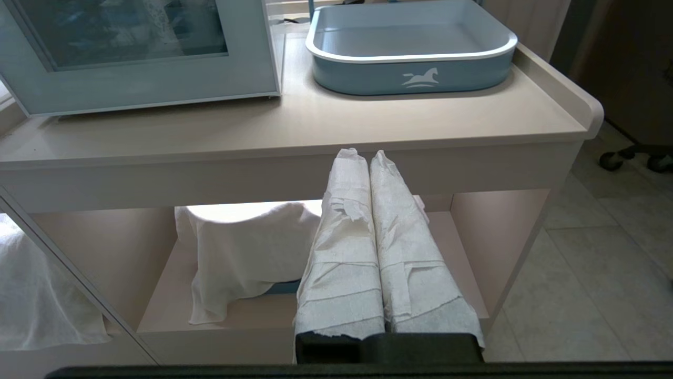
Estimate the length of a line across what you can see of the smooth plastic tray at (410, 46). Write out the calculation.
Real size ≈ 31.9 cm
Edges: (310, 51), (517, 42)
Size in pixels = √((517 - 310)² + (51 - 42)²) = 207 px
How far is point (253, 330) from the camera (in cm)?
78.9
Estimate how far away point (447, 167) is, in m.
0.472
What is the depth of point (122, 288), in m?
0.749
